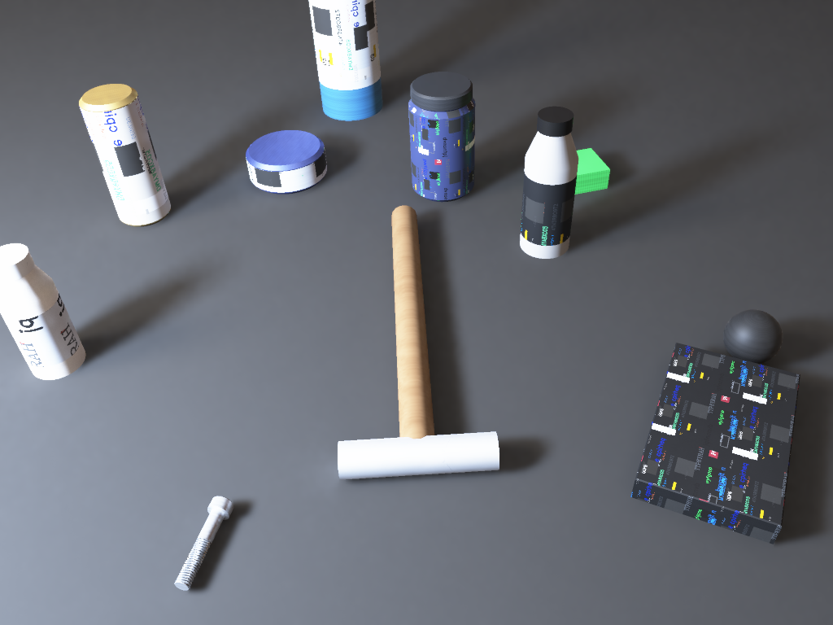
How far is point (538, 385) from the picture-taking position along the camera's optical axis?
59.4 cm

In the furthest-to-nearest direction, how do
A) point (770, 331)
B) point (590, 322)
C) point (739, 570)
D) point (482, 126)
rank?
point (482, 126) > point (590, 322) > point (770, 331) > point (739, 570)

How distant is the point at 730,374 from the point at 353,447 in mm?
284

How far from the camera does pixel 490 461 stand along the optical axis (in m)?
0.519

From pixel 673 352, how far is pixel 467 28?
0.735 m

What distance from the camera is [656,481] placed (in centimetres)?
49.8

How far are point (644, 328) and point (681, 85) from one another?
475mm

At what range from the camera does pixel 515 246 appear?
2.397 ft

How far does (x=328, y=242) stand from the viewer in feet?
2.452

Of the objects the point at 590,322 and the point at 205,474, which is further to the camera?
the point at 590,322

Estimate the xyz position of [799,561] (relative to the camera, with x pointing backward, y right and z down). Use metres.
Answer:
(-0.475, 0.238, 0.155)

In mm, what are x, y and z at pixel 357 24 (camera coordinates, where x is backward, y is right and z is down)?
(-864, -67, -326)

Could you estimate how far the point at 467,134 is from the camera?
0.748m

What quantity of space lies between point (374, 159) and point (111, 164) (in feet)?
0.923

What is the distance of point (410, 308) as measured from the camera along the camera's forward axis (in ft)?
2.066

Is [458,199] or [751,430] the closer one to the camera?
[751,430]

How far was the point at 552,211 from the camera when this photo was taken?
680 mm
